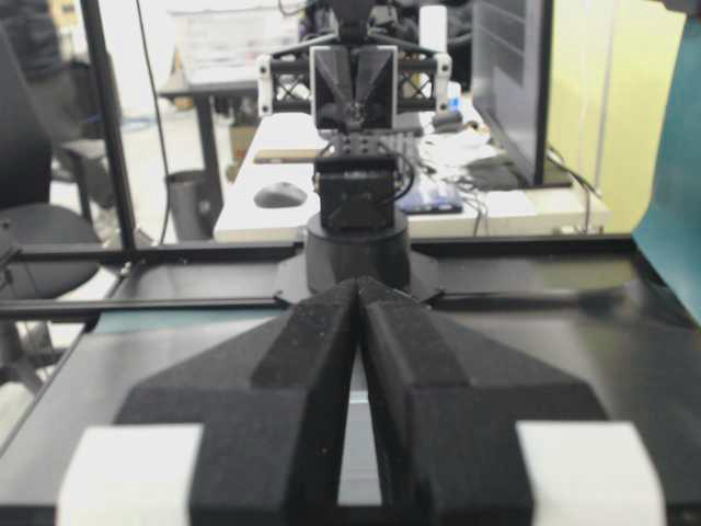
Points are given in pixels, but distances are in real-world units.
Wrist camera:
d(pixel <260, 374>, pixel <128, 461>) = 21 mm.
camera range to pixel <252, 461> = 79 mm.
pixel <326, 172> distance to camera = 709 mm.
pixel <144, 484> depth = 76 mm.
